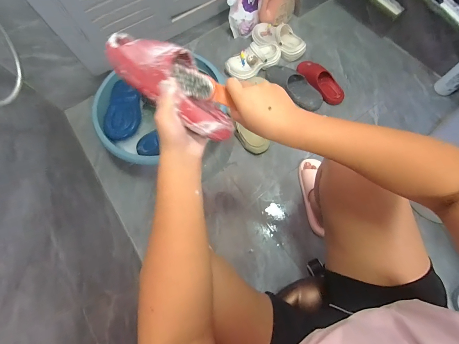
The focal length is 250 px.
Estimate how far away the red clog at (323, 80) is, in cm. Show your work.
Edge pixels: (303, 61), (341, 102)
Actual size: about 23.9 cm
Size in the image = sqrt((341 - 303)^2 + (102 - 61)^2) = 56 px
Distance from the camera = focal length * actual size / size in the image = 250 * 23.9 / 56 = 106.7 cm
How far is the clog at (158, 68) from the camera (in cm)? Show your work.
Edge pixels: (109, 36), (234, 130)
Actual size: about 23.7 cm
Size in the image = sqrt((234 - 109)^2 + (130 - 36)^2) = 156 px
Distance from the camera = focal length * actual size / size in the image = 250 * 23.7 / 156 = 38.0 cm
